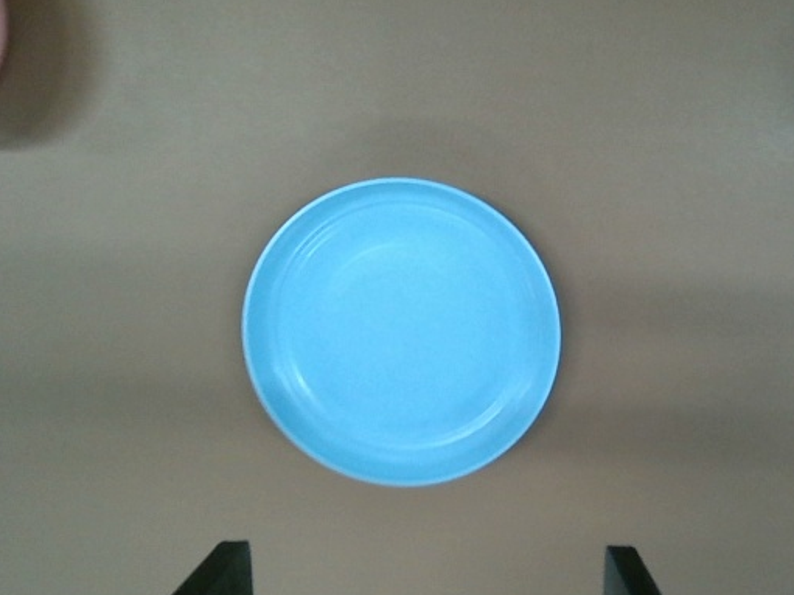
Q1. I need the width of the blue plate seen at (401, 316). [cm]
A1. 20.0 cm.

